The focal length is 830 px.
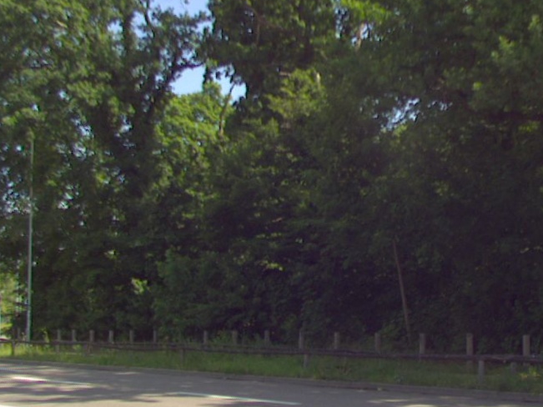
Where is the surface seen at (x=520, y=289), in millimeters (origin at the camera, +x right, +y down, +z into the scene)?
(6516, 2166, 21196)

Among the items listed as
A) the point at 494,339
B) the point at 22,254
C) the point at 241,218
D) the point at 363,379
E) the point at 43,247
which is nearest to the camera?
the point at 363,379

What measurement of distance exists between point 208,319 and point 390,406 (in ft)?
55.1

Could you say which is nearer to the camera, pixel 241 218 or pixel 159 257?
pixel 241 218

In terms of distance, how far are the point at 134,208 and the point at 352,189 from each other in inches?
552

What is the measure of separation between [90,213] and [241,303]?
14.4 m

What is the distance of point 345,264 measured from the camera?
26.7 metres

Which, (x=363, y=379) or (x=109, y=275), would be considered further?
(x=109, y=275)

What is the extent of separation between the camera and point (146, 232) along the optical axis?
39773 millimetres

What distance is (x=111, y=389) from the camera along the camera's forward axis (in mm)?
16832

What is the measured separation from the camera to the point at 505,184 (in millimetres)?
23749

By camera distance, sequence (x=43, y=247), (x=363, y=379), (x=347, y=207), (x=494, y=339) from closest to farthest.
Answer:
(x=363, y=379)
(x=494, y=339)
(x=347, y=207)
(x=43, y=247)

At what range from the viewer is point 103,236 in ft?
122

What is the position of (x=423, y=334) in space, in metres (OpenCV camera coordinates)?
(4.66, 3.89, 24.99)

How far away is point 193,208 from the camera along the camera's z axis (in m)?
35.0

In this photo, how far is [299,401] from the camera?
1424 cm

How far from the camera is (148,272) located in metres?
35.8

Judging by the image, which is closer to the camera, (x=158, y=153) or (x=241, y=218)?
(x=241, y=218)

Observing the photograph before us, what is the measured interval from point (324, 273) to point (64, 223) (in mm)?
17327

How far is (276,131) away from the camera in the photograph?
31.1 meters

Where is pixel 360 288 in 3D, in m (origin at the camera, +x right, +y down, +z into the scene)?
(3.13, 2.87, 28.84)

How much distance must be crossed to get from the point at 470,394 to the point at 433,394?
884 millimetres

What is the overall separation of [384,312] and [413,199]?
8269mm
